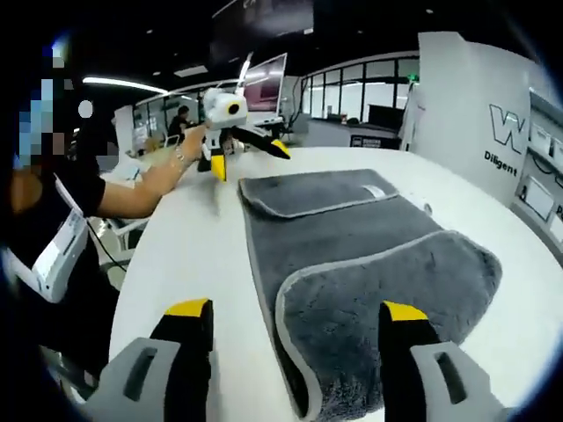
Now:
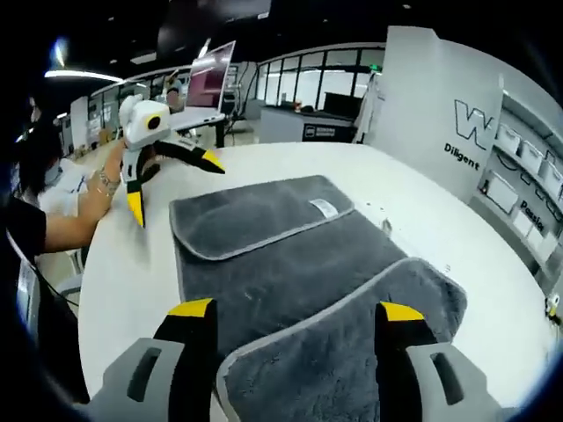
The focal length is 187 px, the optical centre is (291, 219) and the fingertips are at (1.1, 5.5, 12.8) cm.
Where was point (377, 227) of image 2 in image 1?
[419, 208]
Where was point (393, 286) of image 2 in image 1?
[434, 248]
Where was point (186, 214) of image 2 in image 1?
[254, 186]
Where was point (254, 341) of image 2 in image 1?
[316, 265]
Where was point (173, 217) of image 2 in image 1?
[244, 188]
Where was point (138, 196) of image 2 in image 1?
[222, 158]
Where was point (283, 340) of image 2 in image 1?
[341, 269]
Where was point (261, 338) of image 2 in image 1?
[322, 264]
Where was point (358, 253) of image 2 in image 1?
[403, 223]
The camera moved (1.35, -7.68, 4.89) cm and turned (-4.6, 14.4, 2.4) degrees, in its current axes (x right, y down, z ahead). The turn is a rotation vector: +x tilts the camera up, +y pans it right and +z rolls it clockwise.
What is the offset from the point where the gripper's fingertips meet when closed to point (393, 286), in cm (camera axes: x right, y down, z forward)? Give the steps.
Match in image 1: (434, 248)
Lens distortion: too large to triangulate
Estimated depth ≈ 22.2 cm
Right of the camera ≈ 14.3 cm
Down from the camera ≈ 9.4 cm
From the fingertips = (right, down, depth) - fingertips = (14.3, 9.4, 22.2) - (1.1, 5.5, 12.8) = (13.2, 3.9, 9.4) cm
Between the fingers? no
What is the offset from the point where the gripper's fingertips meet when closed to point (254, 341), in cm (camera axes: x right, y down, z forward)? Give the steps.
Match in image 1: (316, 265)
Lens distortion: too large to triangulate
Estimated depth ≈ 13.8 cm
Right of the camera ≈ -3.3 cm
Down from the camera ≈ 10.9 cm
From the fingertips = (right, down, depth) - fingertips = (-3.3, 10.9, 13.8) - (1.1, 5.5, 12.8) = (-4.4, 5.4, 1.0) cm
Between the fingers? no
